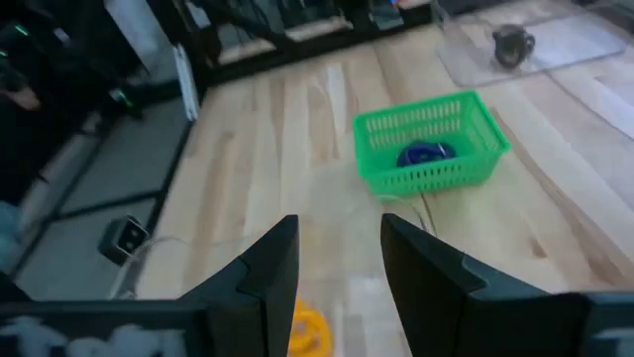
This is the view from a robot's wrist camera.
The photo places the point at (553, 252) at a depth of 28.5 cm.
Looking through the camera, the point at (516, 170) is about 35.6 cm away.
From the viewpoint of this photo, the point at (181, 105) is 69.4 cm away.
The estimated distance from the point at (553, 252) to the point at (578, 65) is 31.0 cm.
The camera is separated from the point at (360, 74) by 58.3 cm.
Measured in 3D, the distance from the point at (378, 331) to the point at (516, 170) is 23.3 cm.
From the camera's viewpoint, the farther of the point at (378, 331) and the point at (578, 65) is the point at (578, 65).
